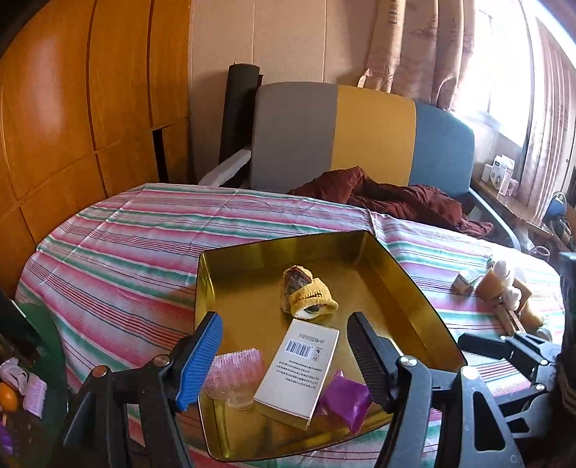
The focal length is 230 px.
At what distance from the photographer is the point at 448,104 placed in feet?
2.759

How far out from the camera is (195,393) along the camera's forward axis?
0.227 feet

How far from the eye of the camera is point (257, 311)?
0.978ft

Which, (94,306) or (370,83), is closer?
(94,306)

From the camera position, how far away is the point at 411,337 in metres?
0.260

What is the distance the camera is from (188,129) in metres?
1.250

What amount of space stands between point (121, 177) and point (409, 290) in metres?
1.087

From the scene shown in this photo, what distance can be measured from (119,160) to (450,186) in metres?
1.540

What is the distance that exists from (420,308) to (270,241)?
0.239m

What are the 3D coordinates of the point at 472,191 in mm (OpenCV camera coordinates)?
(979, -252, 917)

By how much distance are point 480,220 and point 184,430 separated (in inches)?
69.27

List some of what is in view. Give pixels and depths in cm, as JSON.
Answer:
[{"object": "striped cloth", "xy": [141, 246], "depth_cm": 40.4}]

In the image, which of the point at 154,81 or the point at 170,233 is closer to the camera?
the point at 170,233

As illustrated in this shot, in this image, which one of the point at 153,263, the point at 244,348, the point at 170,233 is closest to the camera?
the point at 244,348

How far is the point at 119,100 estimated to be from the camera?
65.0 centimetres

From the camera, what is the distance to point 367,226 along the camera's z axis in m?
0.490

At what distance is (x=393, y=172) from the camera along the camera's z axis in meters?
0.959

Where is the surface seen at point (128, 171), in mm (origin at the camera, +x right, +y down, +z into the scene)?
(-715, -298, 830)
